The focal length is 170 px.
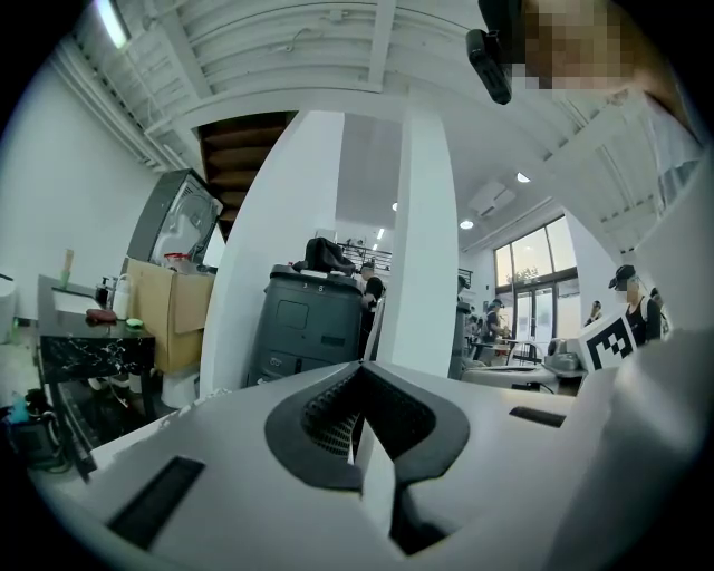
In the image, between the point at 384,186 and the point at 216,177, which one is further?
the point at 384,186

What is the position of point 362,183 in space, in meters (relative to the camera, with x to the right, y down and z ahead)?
(0.129, -3.342, 5.309)

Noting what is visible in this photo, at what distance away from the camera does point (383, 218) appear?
6.76m

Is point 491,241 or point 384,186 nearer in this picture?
point 384,186

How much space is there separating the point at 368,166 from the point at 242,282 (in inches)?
207.27

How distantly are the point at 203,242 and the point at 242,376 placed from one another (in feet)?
4.41

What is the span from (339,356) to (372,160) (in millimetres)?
5349

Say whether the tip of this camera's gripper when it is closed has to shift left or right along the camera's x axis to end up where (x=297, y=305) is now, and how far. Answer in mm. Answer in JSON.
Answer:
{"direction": "left", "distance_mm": 315}

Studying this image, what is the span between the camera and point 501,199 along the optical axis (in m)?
4.41

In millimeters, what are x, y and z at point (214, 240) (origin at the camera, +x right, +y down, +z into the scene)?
(-2336, -655, 2212)

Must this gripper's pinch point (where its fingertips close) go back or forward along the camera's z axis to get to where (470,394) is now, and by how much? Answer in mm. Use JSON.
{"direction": "back", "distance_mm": 57}

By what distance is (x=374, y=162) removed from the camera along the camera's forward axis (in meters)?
4.43

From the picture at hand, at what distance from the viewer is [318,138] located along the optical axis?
56.67 inches

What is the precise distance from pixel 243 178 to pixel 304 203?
3.259 feet

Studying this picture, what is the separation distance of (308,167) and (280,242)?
0.84m

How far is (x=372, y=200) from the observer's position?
5972 mm

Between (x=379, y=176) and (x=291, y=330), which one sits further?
(x=379, y=176)

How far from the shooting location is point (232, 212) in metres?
2.06

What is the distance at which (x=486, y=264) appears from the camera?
20.809 ft

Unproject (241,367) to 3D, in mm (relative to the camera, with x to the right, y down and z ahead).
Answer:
(-715, 535, 841)

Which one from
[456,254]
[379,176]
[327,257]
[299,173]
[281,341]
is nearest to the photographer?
[456,254]

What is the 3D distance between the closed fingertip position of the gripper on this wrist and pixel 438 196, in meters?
0.74

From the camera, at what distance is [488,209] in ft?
15.40

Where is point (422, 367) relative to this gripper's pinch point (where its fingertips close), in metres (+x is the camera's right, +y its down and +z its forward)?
(0.201, 0.232, 0.384)

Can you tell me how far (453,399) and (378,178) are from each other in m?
6.02

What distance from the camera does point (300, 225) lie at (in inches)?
63.64

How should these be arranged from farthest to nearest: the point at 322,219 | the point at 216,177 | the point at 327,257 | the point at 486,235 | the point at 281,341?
the point at 486,235 → the point at 322,219 → the point at 216,177 → the point at 327,257 → the point at 281,341
